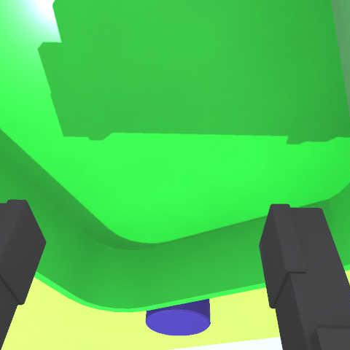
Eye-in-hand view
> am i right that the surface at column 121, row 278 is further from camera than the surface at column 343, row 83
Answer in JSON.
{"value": true}
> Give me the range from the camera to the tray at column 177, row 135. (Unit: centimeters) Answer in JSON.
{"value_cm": 13.0}
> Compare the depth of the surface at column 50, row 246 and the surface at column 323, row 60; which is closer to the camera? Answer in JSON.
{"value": "surface at column 323, row 60"}
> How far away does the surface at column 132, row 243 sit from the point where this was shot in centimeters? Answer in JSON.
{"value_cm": 18.5}
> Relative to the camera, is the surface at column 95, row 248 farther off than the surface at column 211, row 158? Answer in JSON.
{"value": true}
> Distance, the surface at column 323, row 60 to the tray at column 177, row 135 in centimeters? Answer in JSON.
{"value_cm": 5.6}
